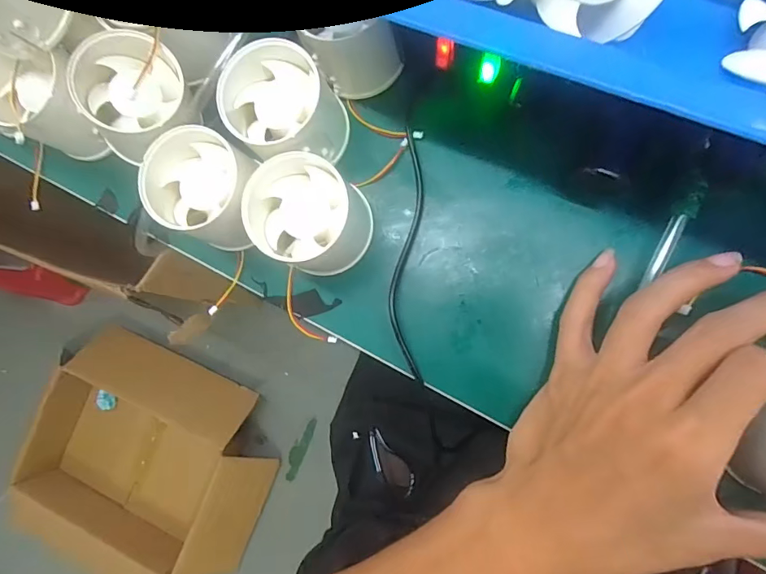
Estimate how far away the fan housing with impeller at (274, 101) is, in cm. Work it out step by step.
Endpoints: (215, 104), (344, 104)
Real span ≈ 6.7 cm
Span in the image = 344 − 215 = 129 px
Focal length ≈ 460 px
Depth = focal length × real span / span in the image = 460 × 6.7 / 129 = 23.9 cm
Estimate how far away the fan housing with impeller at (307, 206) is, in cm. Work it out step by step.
Endpoints: (241, 213), (373, 213)
Real span ≈ 6.8 cm
Span in the image = 373 − 241 = 132 px
Depth = focal length × real span / span in the image = 460 × 6.8 / 132 = 23.7 cm
